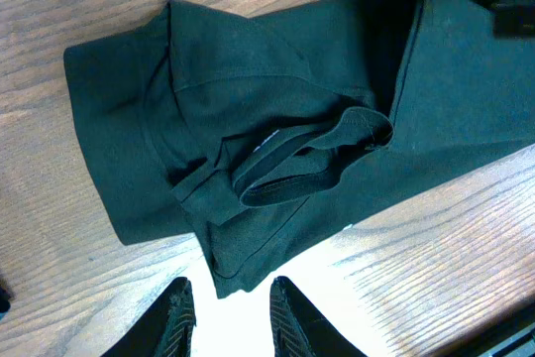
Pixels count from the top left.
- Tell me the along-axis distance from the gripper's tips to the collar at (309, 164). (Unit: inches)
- About 7.5 inches
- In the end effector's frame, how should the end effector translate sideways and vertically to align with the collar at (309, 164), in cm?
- 6.8 centimeters right; 4.1 centimeters down
